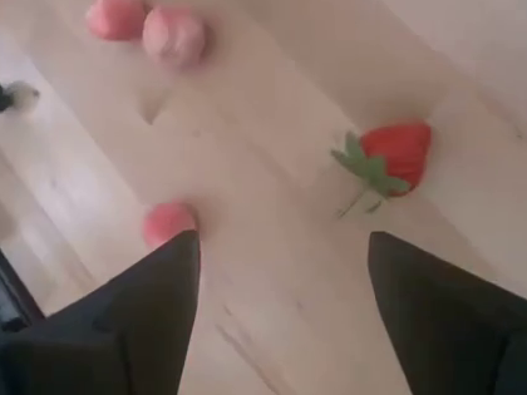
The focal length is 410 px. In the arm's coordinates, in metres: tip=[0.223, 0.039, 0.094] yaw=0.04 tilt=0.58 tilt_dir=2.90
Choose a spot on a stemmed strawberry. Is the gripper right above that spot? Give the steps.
Stemmed strawberry: pixel (392, 157)
Where the gripper would land: (381, 192)
Error right in the image ≈ 0.005 m
Error up in the image ≈ 0.016 m
Image right, in the arm's axes = (cos(yaw), sin(yaw)) = (cos(0.04), sin(0.04)) = (0.999, 0.040)
Image up, in the arm's axes = (-sin(yaw), cos(yaw)) = (-0.040, 0.999)
Move = error right × image right + error up × image up = 0.005 × (0.999, 0.040) + 0.016 × (-0.040, 0.999) = (0.004, 0.016) m
Target = tip + move = (0.223, 0.039) + (0.004, 0.016) = (0.227, 0.055) m
Distance to move = √(0.004² + 0.016²) = 0.016 m
Lined up (within 0.02 m)? 0.016 < 0.02, so yes
